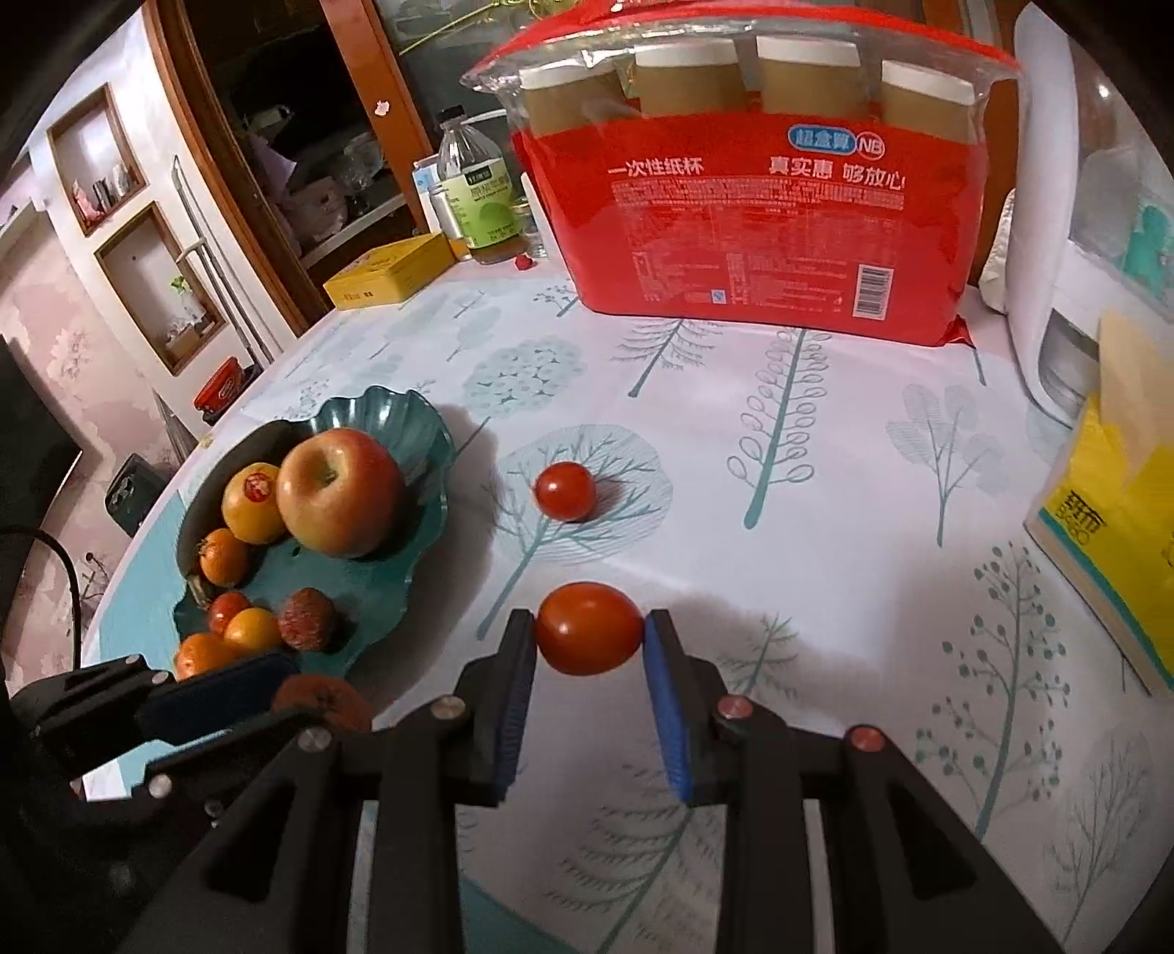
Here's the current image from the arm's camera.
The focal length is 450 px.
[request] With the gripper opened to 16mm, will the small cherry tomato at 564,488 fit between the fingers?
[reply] nope
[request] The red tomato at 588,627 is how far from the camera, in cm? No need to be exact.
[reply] The camera is 11cm from the red tomato at 588,627.
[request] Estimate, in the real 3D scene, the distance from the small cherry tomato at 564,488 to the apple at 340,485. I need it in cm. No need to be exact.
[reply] Roughly 11cm.
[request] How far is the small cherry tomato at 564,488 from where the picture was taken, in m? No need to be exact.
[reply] Depth: 0.19m.
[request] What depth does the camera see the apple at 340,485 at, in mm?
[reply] I'd estimate 187mm.
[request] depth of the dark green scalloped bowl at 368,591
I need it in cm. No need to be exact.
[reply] About 20cm.
